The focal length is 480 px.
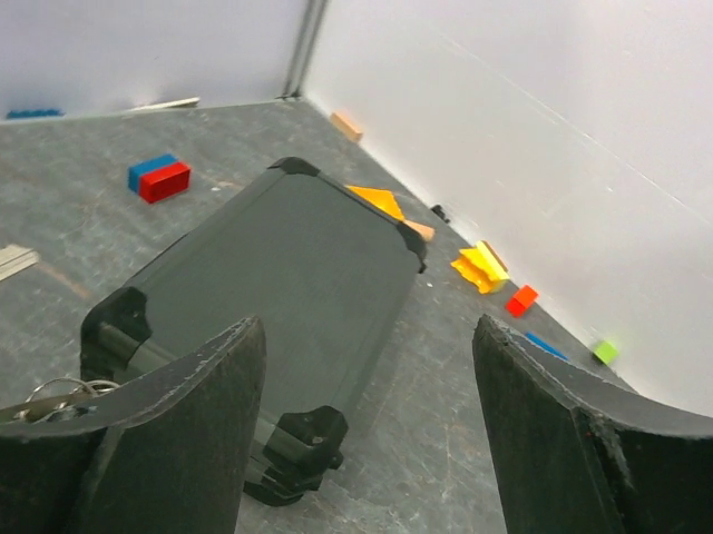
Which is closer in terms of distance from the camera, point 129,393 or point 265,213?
point 129,393

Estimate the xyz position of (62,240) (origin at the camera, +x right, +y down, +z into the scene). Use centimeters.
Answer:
(-31.0, -2.8, 51.9)

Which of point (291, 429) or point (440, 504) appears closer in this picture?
point (291, 429)

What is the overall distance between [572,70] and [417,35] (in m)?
0.262

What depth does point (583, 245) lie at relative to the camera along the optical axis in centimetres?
69.7

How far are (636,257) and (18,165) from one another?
2.605ft

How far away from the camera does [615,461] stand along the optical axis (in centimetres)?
6.0

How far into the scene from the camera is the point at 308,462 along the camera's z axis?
34.5cm

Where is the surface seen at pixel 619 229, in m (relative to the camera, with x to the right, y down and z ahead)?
(0.368, -0.052, 0.656)

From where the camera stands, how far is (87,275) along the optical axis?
499mm

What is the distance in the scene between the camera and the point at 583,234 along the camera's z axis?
0.692m

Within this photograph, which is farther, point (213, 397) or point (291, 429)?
point (291, 429)

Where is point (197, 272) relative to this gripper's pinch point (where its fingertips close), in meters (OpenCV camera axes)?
(-0.138, -0.013, 0.263)

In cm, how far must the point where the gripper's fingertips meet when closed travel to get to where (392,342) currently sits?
43.7

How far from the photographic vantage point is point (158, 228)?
0.577m

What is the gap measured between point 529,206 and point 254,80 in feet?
1.855

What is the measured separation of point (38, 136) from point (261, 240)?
371 mm

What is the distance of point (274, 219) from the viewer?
493mm

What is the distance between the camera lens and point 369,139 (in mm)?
910

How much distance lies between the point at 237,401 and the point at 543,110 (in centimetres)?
68.6

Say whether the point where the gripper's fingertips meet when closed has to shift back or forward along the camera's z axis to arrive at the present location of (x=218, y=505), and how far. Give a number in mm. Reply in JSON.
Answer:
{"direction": "back", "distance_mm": 46}

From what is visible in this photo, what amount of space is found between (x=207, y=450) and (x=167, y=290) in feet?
1.030

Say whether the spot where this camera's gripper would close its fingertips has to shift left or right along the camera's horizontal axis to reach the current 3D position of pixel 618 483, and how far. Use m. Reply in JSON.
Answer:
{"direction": "right", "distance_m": 0.029}

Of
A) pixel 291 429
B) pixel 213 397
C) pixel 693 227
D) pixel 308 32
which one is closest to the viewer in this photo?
pixel 213 397

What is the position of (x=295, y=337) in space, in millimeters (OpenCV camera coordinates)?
(-50, 59, 406)

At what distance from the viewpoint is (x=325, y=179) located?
0.574 m

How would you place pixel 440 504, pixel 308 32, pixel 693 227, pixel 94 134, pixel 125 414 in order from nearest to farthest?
1. pixel 125 414
2. pixel 440 504
3. pixel 693 227
4. pixel 94 134
5. pixel 308 32
